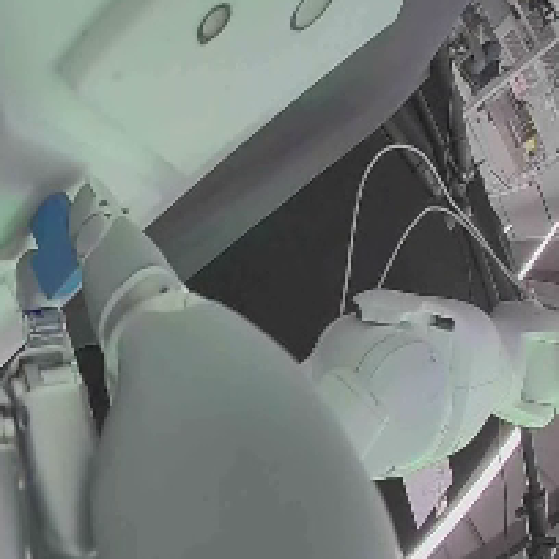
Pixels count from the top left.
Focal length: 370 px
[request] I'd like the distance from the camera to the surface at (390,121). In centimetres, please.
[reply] 67.9 cm
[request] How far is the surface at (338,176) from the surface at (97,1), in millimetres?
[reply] 646 mm
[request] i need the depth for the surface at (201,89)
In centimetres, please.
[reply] 13.0 cm
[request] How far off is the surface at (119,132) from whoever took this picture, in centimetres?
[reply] 12.5 cm
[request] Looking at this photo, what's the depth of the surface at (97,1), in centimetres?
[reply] 7.4 cm
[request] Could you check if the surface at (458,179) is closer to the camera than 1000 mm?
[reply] yes
